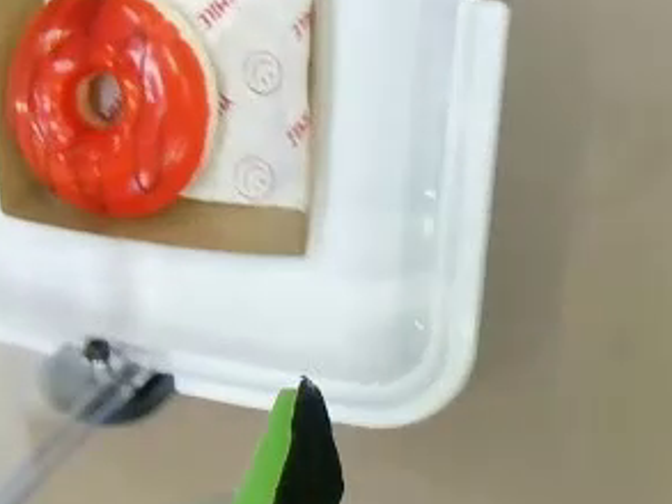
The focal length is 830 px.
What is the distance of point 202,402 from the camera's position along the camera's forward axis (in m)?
0.398

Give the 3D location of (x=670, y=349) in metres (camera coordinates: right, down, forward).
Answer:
(0.143, 0.045, 0.339)

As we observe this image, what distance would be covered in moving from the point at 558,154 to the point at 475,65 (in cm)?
5.5

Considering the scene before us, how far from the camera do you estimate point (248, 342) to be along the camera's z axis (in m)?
0.360

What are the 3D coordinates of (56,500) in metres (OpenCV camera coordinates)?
(-0.163, 0.144, 0.449)

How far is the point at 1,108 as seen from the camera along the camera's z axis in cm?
33.6

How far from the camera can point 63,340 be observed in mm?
375

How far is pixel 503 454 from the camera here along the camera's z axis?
1.225 ft

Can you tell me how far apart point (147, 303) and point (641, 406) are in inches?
8.79

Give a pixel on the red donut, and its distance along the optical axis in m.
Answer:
(106,101), 0.330 m

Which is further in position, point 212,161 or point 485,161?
point 212,161

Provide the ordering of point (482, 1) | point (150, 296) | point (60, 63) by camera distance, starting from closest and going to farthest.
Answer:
point (482, 1) < point (60, 63) < point (150, 296)

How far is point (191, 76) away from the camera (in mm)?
316

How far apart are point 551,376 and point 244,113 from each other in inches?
6.83

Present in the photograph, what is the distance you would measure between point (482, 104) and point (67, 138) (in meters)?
0.167

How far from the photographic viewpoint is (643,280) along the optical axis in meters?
0.331

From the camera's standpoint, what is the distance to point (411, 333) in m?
0.342

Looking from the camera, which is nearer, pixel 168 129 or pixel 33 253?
pixel 168 129
